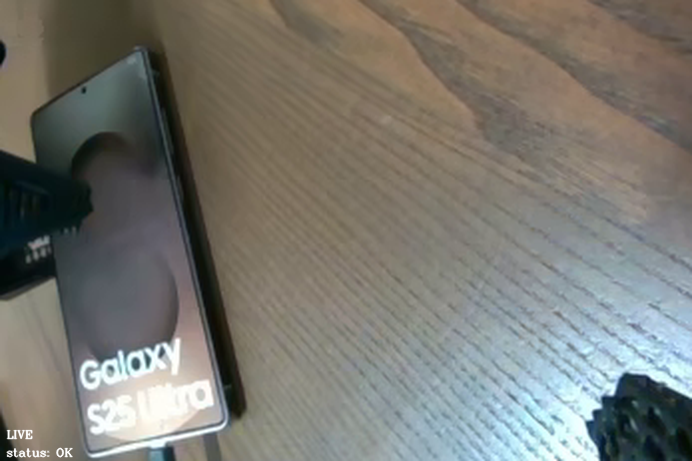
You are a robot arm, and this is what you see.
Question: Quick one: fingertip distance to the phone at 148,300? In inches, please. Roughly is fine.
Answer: 7 inches

